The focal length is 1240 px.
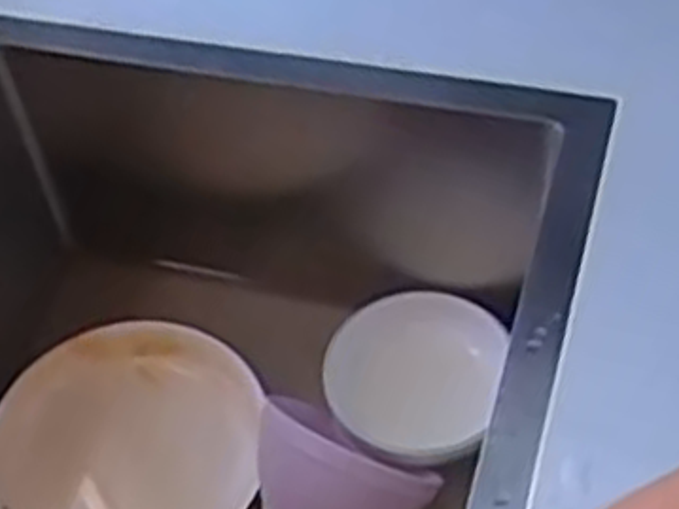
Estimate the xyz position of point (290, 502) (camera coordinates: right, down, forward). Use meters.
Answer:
(-0.029, 0.143, 0.706)

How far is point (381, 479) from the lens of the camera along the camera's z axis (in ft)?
2.274

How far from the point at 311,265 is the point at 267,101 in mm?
152

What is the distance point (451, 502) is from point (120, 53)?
1.113 feet

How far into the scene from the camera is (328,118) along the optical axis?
73.5 centimetres

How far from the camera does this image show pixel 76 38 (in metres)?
0.768

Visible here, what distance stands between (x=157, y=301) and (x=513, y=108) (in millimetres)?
329

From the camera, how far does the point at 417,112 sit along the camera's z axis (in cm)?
71.1

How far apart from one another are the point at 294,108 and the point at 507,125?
0.418ft

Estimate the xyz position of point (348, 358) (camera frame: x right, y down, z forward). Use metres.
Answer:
(0.006, 0.066, 0.777)

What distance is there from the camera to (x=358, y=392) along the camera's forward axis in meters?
0.757

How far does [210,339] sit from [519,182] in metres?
0.239

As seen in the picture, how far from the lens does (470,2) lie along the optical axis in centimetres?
106.7

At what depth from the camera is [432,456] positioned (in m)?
0.762

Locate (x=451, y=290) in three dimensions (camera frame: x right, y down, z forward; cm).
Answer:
(7.4, 2.4, 82.7)

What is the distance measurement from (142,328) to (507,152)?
27.8cm

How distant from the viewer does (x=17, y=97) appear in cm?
79.2

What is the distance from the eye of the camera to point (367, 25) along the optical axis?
44.54 inches
